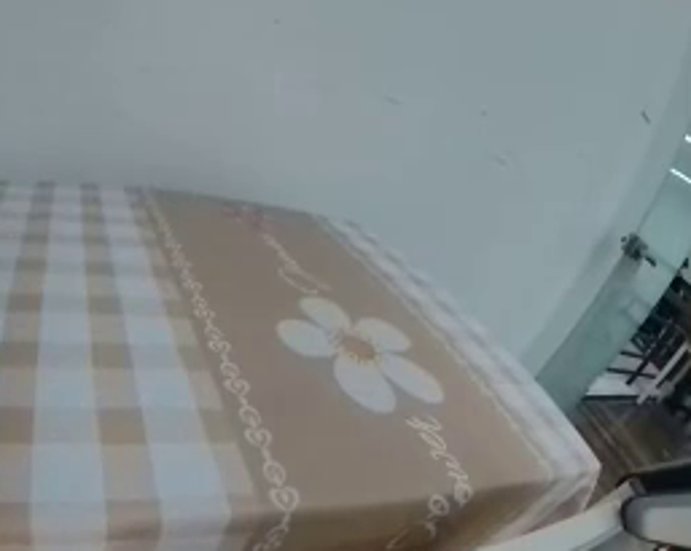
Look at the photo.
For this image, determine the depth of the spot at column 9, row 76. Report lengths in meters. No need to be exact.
0.51 meters
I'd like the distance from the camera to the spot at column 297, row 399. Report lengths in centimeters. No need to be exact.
31 centimeters
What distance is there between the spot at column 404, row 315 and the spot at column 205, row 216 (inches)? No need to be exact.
12 inches
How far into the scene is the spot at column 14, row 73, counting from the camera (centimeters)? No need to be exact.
51 centimeters
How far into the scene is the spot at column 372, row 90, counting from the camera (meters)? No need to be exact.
0.89 meters
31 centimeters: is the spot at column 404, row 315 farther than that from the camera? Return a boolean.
True
